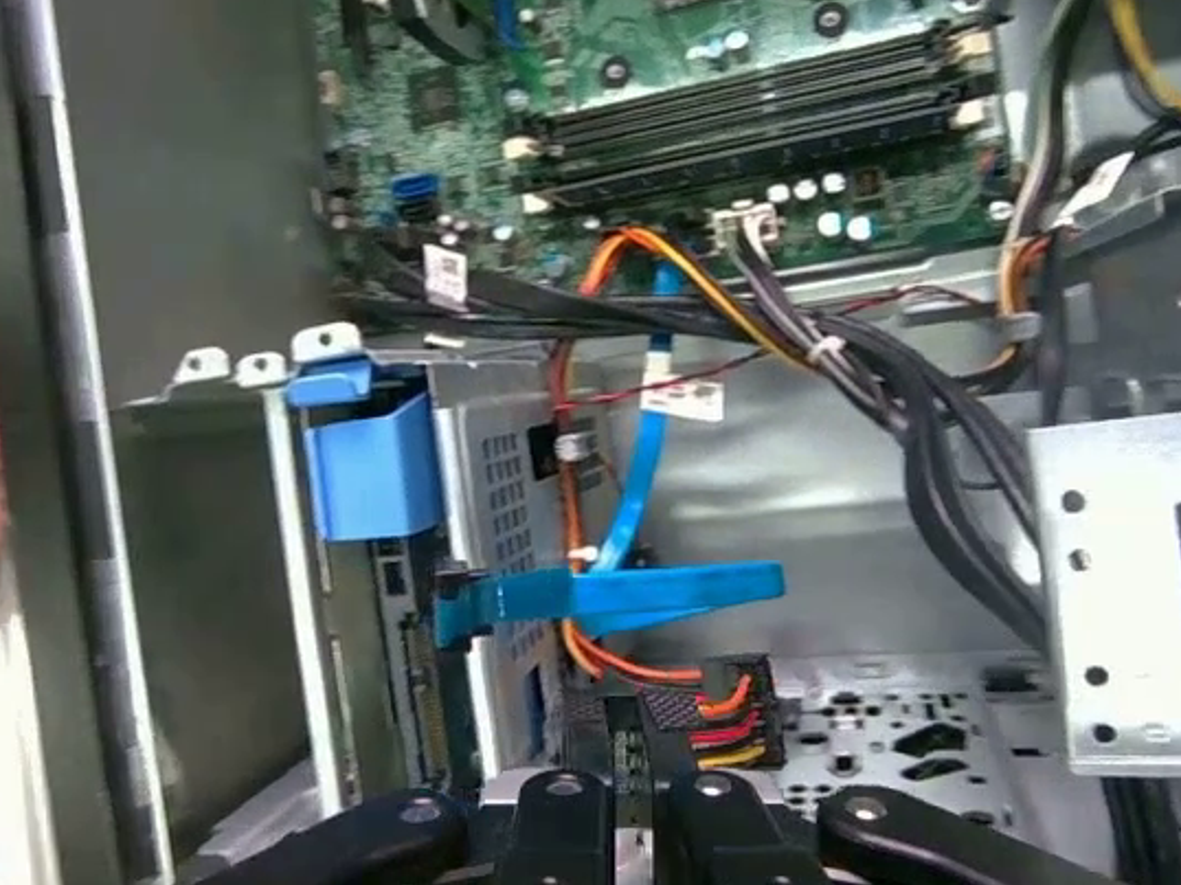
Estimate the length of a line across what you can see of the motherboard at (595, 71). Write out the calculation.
Physical size ≈ 24.4 cm
Edges: (323, 71), (995, 71)
Size in pixels = 995 − 323 = 672 px
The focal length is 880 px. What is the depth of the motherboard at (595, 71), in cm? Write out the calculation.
Depth = focal length × physical size ÷ size in pixels = 880 × 24.4 ÷ 672 = 32.0 cm
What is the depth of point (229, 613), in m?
0.26
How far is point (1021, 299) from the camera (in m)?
0.26
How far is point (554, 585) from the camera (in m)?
0.15
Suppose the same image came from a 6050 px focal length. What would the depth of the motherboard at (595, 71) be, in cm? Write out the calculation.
Depth = focal length × physical size ÷ size in pixels = 6050 × 24.4 ÷ 672 = 219.7 cm
